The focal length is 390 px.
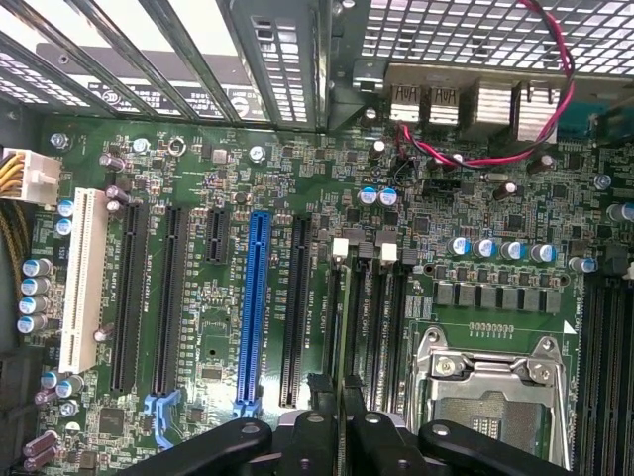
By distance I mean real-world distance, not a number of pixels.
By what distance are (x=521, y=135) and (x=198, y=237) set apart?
15.4 cm

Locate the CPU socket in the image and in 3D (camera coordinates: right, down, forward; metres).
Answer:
(490,397), at (0.083, 0.074, 0.185)

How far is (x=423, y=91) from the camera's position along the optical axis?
17.7 cm

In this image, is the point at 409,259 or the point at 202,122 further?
the point at 202,122

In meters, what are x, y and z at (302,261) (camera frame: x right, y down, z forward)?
(-0.006, 0.009, 0.185)

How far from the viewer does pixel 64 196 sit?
0.633ft

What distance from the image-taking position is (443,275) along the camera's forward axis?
0.190 metres

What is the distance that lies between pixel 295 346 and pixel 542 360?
0.387 feet

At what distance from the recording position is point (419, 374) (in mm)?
187

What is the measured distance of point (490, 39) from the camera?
13.6cm

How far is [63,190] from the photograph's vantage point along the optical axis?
19.3 cm

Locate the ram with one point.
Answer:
(342, 352)

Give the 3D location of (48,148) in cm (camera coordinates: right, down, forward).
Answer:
(-13.5, -4.7, 19.4)

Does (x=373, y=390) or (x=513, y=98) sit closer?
(x=513, y=98)

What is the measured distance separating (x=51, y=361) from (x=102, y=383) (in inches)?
1.06

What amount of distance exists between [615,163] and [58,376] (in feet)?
0.957

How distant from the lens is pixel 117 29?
0.113 meters

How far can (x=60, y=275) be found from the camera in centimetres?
19.1
